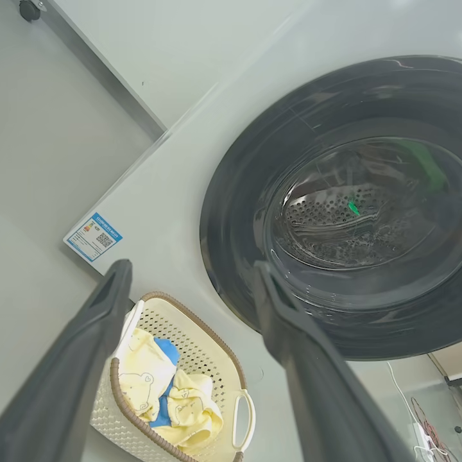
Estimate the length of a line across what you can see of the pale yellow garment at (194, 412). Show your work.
Real size ~ 10.7 cm
Edge pixels: (168, 401), (222, 424)
Apparent size = sqrt((222 - 168)**2 + (424 - 401)**2) = 59 px
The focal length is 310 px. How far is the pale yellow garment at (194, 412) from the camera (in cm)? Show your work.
Distance = focal length * real size / apparent size = 310 * 10.7 / 59 = 56.2 cm
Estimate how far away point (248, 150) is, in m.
0.420
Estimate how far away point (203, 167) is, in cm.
47.4
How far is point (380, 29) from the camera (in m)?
0.338
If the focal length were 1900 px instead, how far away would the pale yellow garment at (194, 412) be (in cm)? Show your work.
Distance = focal length * real size / apparent size = 1900 * 10.7 / 59 = 344.6 cm
